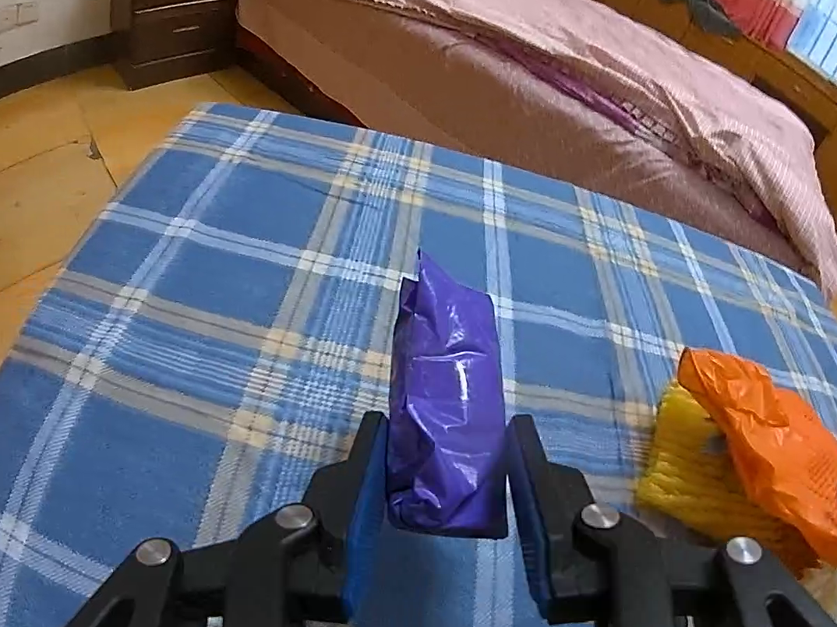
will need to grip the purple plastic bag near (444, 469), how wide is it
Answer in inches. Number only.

1.1

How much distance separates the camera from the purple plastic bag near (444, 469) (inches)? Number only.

4.0

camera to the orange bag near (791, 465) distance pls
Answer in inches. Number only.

5.2

